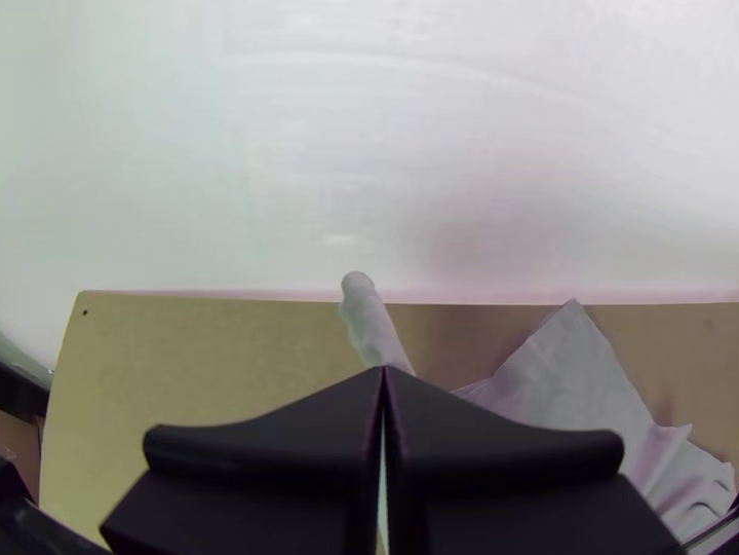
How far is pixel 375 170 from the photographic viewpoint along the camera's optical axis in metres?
0.256

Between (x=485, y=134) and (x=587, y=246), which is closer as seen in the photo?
(x=485, y=134)

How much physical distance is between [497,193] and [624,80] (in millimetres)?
148

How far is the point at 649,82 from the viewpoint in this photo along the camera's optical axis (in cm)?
17.9

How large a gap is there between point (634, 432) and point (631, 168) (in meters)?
0.279

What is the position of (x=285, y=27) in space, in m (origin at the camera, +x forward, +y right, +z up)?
(0.164, -0.050, 0.145)

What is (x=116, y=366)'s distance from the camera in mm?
275

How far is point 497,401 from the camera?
30.0cm

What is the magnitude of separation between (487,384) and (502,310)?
88mm

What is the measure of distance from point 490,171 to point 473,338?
0.538 feet

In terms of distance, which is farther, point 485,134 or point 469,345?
point 469,345

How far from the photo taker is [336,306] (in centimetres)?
34.2

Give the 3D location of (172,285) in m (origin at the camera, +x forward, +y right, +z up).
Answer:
(0.345, -0.214, -0.008)

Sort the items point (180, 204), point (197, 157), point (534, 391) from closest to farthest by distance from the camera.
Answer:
point (197, 157) → point (180, 204) → point (534, 391)

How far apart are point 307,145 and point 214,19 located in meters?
0.113

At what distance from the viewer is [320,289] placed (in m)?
0.357

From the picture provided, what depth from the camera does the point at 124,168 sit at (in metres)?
0.226

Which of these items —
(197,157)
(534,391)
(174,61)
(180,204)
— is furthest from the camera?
(534,391)

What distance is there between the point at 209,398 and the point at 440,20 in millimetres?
332

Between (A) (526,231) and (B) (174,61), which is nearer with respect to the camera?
(B) (174,61)

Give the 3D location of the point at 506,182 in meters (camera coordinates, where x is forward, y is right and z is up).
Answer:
(0.269, 0.112, 0.078)

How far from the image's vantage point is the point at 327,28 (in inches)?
6.59

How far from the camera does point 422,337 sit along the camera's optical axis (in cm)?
33.1
